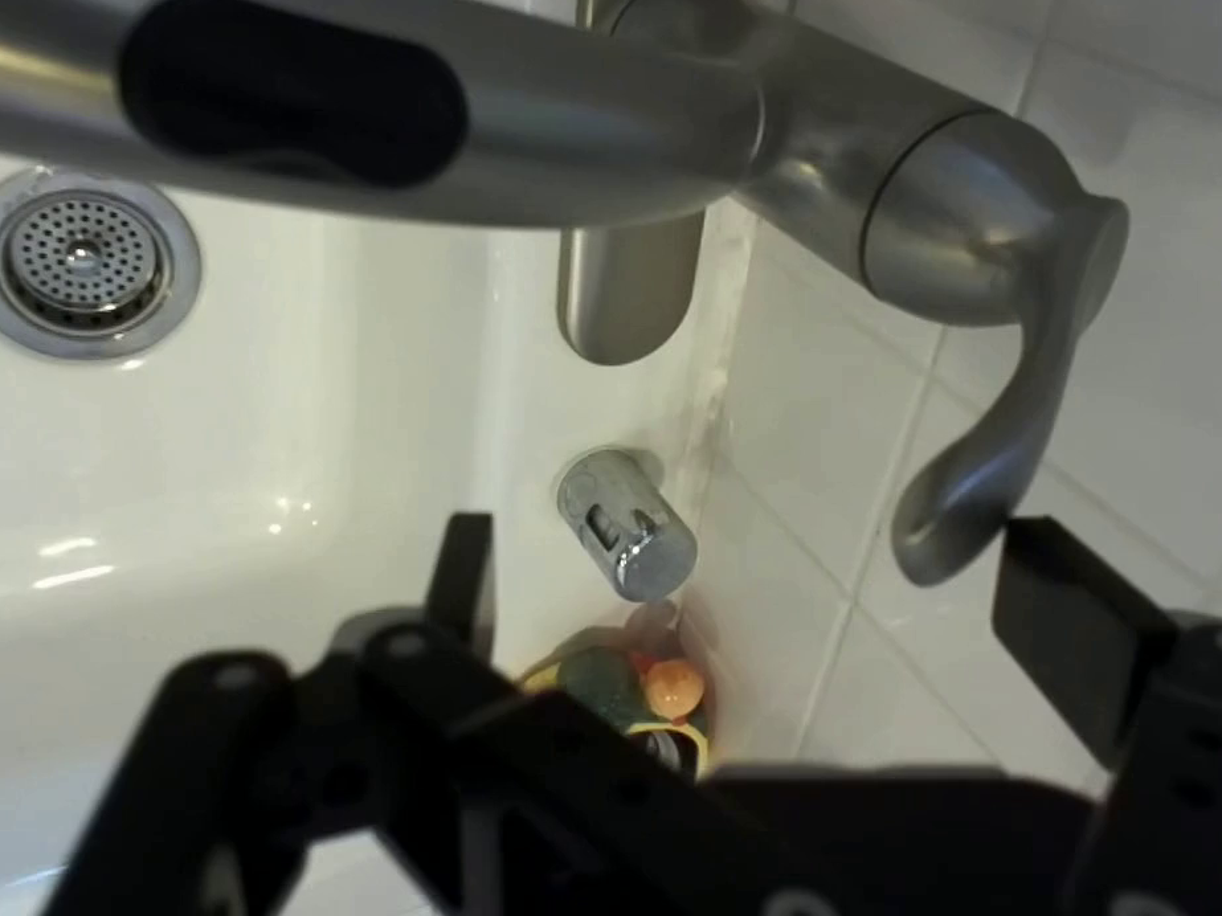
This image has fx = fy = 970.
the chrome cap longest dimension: 0.08 meters
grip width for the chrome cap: 0.04 meters
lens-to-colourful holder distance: 0.51 meters
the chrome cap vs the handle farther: the chrome cap
